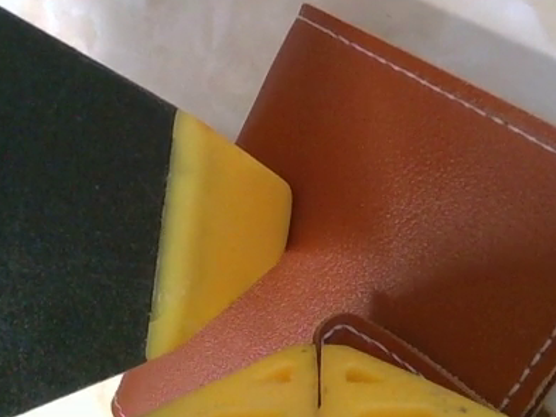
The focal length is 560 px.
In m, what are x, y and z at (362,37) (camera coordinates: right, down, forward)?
(0.016, -0.032, 0.102)

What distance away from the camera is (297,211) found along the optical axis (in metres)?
0.111

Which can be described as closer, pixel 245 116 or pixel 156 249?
pixel 156 249

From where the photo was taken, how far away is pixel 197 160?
0.079 meters

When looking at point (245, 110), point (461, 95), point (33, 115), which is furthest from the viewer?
point (245, 110)

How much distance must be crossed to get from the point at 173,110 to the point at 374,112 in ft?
0.132

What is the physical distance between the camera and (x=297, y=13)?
0.125 m

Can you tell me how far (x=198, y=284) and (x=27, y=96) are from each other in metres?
0.035

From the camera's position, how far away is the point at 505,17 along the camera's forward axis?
0.099 meters

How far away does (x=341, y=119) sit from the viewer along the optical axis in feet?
0.344

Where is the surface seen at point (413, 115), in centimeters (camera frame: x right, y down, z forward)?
(2.4, -1.6, 9.5)

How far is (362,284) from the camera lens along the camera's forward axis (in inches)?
4.01

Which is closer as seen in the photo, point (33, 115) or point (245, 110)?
point (33, 115)

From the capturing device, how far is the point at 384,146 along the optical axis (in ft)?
0.325

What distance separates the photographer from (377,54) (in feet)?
0.329

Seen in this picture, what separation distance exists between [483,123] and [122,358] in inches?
2.54

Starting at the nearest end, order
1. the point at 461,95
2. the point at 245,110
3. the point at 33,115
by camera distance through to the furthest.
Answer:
the point at 33,115 < the point at 461,95 < the point at 245,110

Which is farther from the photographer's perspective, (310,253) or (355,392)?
(310,253)

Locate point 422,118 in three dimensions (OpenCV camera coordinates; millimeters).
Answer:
(25, -16, 94)

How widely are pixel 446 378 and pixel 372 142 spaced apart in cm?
4.2

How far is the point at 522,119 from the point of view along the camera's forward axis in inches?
3.32

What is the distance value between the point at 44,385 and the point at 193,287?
0.072 ft

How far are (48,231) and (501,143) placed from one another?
67mm
